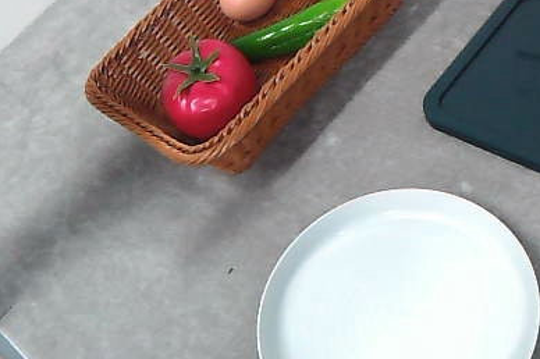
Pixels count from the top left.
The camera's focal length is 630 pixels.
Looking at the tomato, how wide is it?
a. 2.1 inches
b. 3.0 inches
b
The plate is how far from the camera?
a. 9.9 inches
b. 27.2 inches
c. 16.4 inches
c
